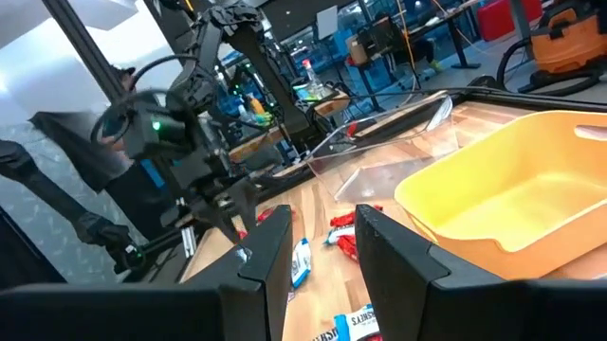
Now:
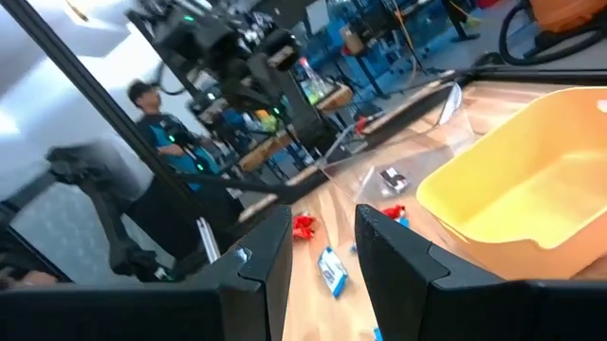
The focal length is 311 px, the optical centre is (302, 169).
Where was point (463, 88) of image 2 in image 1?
[455, 105]
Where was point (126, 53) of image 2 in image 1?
[132, 30]
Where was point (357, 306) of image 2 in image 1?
[320, 297]
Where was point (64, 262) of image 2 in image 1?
[34, 231]
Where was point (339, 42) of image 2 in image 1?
[344, 51]
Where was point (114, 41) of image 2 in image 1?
[121, 16]
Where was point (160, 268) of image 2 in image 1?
[131, 244]
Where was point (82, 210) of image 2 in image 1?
[61, 180]
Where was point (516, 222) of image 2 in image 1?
[485, 231]
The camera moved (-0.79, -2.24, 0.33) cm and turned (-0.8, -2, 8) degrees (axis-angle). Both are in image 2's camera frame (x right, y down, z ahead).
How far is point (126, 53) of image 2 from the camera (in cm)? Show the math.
Same point in image 1: (132, 30)
Lens distortion: small
Without the rotation = (132, 30) rotated by (0.8, 2, -8) degrees = (127, 52)
Shift in x = 127 - 126 = 1 px, too small to triangulate
Depth by eye ≈ 323.3 cm
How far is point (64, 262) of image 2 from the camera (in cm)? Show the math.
Same point in image 1: (34, 231)
Lens distortion: small
Without the rotation = (34, 231) rotated by (0.8, 2, -8) degrees = (64, 260)
Shift in y = 260 - 262 = -2 px, too small to triangulate
Depth by eye ≈ 245.7 cm
